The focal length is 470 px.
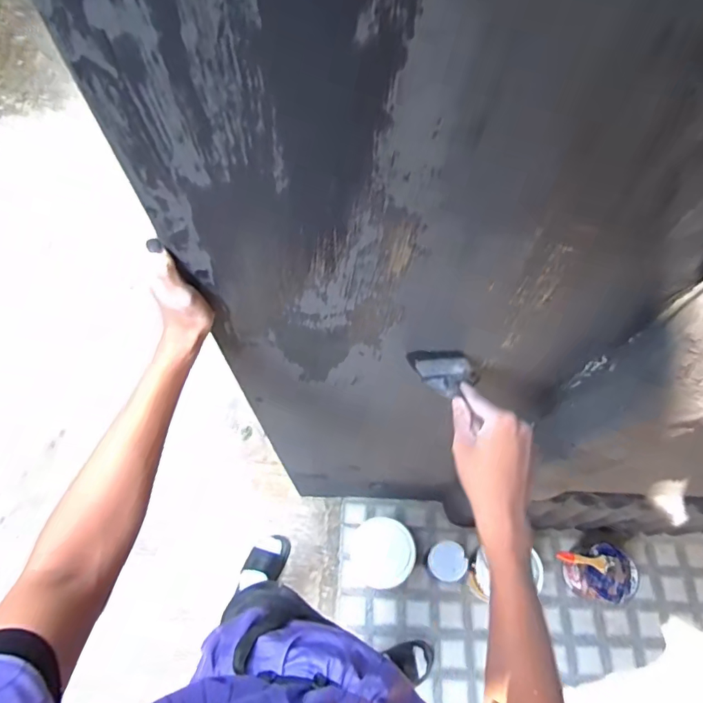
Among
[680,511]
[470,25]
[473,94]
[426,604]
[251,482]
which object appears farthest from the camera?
[251,482]

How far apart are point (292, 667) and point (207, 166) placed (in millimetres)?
515

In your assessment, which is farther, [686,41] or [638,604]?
[638,604]

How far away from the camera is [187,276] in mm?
445

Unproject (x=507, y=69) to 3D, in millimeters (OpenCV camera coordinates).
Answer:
(89, -161, 267)

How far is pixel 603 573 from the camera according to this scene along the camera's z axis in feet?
4.403

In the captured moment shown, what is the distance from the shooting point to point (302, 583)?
1.496 meters

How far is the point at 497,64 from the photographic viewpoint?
26.5cm

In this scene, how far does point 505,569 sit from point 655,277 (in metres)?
0.312

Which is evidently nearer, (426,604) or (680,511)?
(680,511)

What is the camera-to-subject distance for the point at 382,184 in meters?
0.346

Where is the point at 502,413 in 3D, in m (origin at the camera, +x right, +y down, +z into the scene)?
(0.148, 0.061, 0.458)

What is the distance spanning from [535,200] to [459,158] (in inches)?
3.00

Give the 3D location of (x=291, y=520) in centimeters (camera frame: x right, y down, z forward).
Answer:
(-20.4, 57.6, 160.0)

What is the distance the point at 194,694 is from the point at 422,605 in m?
1.231

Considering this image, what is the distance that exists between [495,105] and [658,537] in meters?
1.763

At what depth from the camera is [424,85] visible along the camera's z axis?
0.277m

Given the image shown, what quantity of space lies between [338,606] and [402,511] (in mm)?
359

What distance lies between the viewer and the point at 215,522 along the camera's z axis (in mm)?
1631

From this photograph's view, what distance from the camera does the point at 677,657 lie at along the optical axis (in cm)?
144.5

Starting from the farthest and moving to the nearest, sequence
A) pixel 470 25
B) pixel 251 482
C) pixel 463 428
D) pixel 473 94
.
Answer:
1. pixel 251 482
2. pixel 463 428
3. pixel 473 94
4. pixel 470 25

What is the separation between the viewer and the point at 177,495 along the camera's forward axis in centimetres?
164.6
